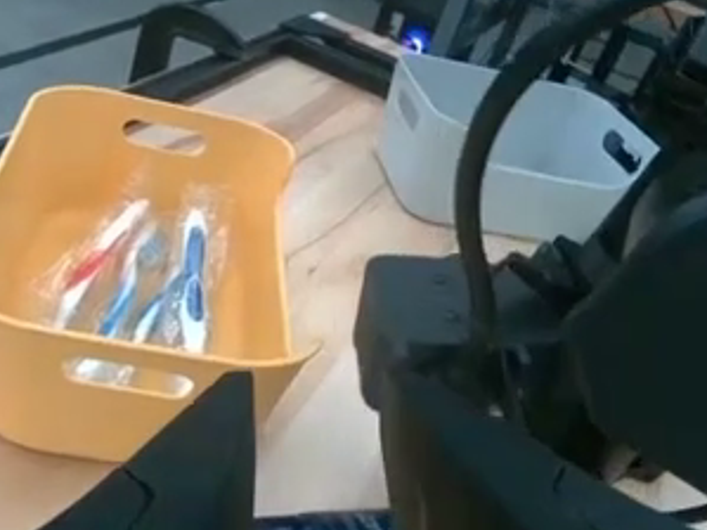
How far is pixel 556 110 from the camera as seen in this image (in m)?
0.692

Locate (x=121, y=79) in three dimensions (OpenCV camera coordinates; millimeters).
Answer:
(-854, -683, 2718)

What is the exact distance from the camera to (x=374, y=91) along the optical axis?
2.523ft

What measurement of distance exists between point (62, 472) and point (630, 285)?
0.242 metres

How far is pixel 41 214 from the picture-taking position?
0.415 m

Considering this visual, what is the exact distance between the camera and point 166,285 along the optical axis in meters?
0.392

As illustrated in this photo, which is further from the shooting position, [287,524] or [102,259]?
[102,259]

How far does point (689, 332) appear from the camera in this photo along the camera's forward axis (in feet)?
0.548

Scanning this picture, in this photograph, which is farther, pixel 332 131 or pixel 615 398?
pixel 332 131

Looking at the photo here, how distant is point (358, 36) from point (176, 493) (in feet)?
2.806

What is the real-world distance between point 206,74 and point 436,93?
20.0cm

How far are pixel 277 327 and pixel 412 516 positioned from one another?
26.5 centimetres

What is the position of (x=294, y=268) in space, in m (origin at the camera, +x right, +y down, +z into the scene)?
(-0.039, 0.002, 0.485)

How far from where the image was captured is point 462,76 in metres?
0.652

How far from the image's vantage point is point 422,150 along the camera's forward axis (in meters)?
0.571

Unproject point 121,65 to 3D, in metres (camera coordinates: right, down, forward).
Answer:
(-0.881, -0.758, 2.802)

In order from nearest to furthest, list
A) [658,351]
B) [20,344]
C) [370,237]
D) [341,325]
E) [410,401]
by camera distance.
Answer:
[410,401] < [658,351] < [20,344] < [341,325] < [370,237]

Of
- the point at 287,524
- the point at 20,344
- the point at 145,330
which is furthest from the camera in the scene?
the point at 145,330

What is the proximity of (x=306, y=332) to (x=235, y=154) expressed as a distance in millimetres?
110

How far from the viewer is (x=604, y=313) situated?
0.549 ft

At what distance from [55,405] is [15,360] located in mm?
27

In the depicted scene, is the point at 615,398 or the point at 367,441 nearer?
the point at 615,398

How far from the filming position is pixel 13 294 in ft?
1.178
